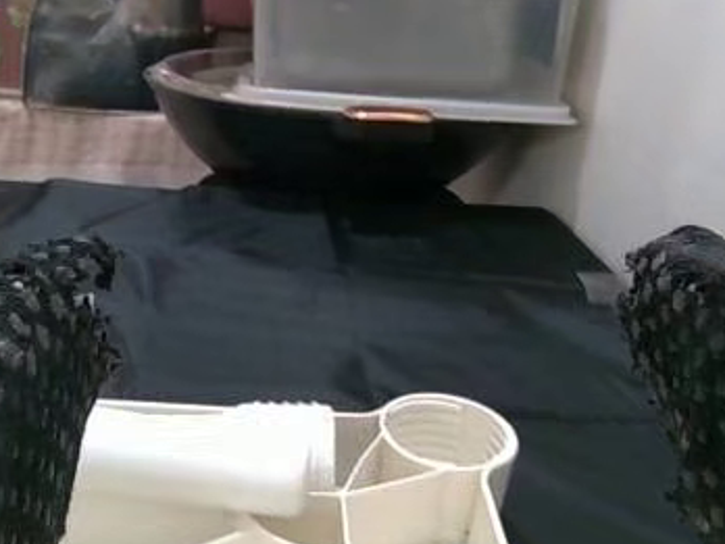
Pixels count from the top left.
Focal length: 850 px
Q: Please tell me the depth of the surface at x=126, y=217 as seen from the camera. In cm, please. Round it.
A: 60
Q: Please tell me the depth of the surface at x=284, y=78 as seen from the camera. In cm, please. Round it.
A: 65
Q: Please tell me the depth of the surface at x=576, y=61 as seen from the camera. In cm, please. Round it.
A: 68
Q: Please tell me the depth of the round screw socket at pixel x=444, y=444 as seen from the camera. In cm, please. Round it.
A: 33
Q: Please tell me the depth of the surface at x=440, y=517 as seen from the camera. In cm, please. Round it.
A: 28
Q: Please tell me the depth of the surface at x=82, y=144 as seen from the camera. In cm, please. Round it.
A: 99
